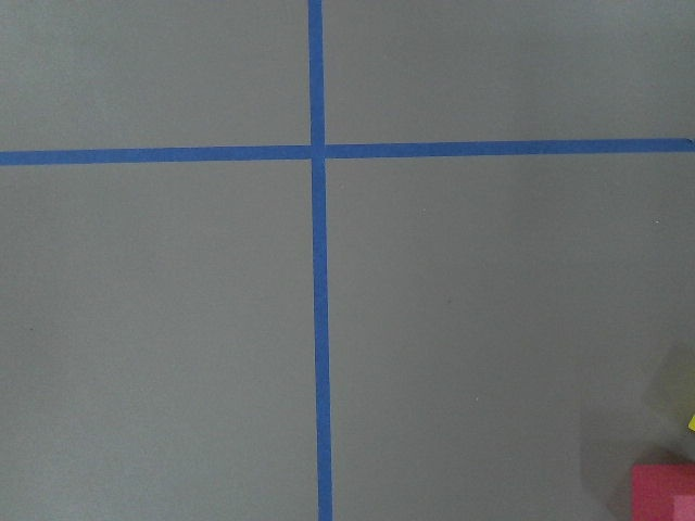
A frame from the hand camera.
- Need depth of pixel 594,303 from the camera.
- Approximately 362 millimeters.
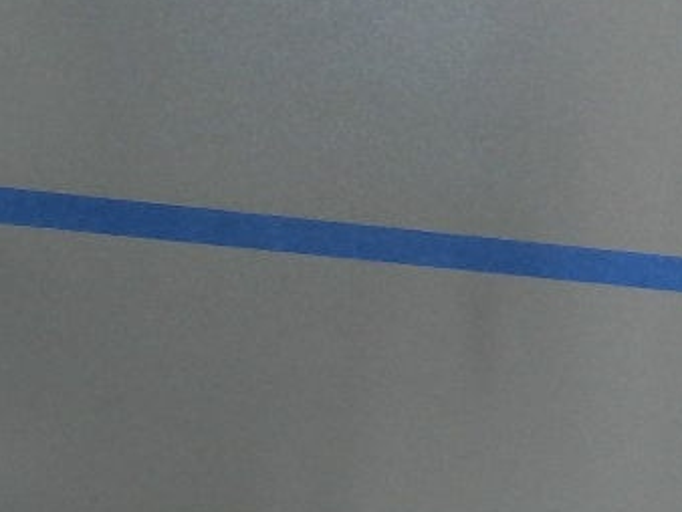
- Need depth of pixel 565,216 from the camera.
- Approximately 276 millimeters.
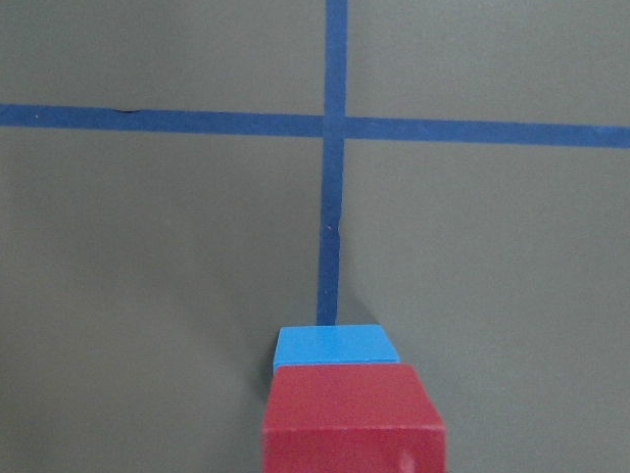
- Need depth of pixel 258,209 from the camera.
- Approximately 225 millimeters.
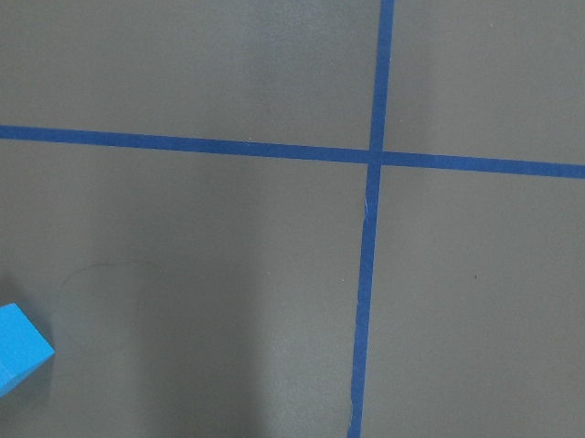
- Need depth of pixel 111,49 from the camera.
- Approximately 317 millimeters.
